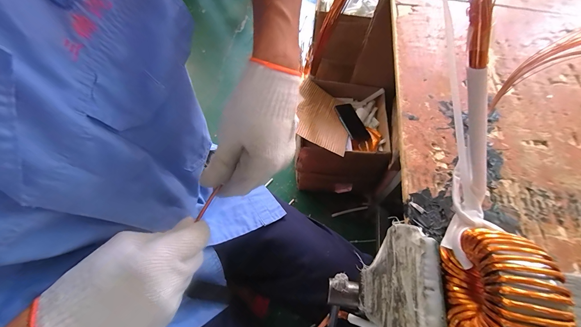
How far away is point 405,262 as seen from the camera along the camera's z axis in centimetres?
20.6

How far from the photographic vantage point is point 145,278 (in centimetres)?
21.1

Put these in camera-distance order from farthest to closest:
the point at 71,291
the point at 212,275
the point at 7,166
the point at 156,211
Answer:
1. the point at 212,275
2. the point at 156,211
3. the point at 71,291
4. the point at 7,166

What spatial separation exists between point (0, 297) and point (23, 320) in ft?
0.11

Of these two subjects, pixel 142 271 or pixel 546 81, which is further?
pixel 546 81

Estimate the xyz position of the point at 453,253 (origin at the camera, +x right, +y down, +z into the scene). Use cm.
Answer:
(11.4, 6.3, 18.4)

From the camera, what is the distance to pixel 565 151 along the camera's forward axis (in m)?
0.40

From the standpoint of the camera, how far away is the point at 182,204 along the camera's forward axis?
0.33 meters

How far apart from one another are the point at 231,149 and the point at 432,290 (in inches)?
8.18

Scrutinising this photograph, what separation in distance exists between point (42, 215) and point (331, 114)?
89.7 centimetres

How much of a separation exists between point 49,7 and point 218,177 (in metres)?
0.17

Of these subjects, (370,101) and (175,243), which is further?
(370,101)

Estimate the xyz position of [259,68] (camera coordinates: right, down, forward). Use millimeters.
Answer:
(-28, -86, 241)

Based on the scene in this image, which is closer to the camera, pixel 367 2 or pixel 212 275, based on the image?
pixel 212 275

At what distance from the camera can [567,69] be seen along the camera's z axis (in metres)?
0.48

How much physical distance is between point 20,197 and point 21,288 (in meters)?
0.10

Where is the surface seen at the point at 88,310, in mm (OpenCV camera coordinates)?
(-154, 112, 206)

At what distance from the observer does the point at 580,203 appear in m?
0.36

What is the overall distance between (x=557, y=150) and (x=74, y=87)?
604 millimetres

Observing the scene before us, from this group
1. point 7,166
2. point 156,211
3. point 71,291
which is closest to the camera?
point 7,166

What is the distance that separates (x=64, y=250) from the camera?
239mm

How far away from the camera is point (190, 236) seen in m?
0.25

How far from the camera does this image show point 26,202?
189 mm
